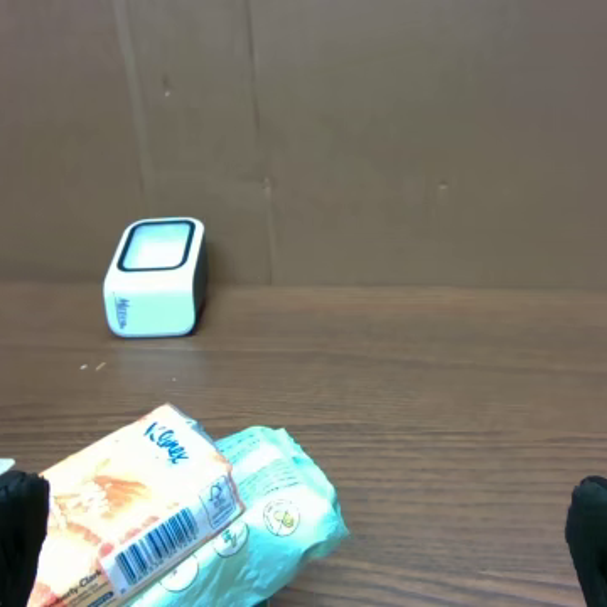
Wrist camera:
From the camera's view, which way, left or right, would the gripper need to slide to meet the orange Kleenex tissue pack at pixel (142, 488)?
left

If something is placed just left of the teal pack at pixel (289, 530) in the picture, is it on the side of the teal pack at pixel (289, 530) that faces the orange Kleenex tissue pack at pixel (142, 488)?
yes

